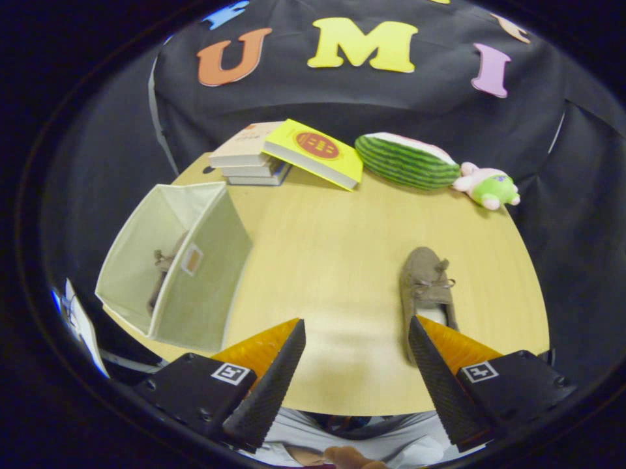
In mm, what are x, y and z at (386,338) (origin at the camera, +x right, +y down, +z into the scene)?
(114, 199, 300)

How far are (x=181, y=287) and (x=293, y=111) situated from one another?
2.387 ft

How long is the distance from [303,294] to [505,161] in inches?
38.55

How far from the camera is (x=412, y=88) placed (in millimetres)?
501

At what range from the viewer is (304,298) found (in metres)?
0.366

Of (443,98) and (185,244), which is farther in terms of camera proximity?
(443,98)

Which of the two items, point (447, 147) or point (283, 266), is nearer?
point (283, 266)

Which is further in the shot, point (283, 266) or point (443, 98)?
point (443, 98)

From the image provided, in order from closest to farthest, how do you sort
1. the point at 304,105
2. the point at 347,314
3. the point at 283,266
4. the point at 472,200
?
1. the point at 347,314
2. the point at 283,266
3. the point at 472,200
4. the point at 304,105

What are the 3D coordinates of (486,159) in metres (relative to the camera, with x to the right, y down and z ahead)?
(0.691, -0.377, 0.619)

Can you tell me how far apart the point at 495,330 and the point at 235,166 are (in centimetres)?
74.2

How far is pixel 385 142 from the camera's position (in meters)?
0.473

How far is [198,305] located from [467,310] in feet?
1.528

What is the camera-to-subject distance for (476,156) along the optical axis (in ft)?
2.052

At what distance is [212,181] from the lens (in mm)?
628

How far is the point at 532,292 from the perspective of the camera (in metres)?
0.282

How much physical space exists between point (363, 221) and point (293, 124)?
0.393m

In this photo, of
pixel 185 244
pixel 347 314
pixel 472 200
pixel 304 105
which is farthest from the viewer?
pixel 304 105

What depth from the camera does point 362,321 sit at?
0.325 meters

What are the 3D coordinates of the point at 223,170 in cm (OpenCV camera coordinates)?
(-25.6, -20.1, 53.9)

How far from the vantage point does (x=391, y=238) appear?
42.8 centimetres

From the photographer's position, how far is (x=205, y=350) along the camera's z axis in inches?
10.60

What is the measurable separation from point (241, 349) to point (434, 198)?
569 mm
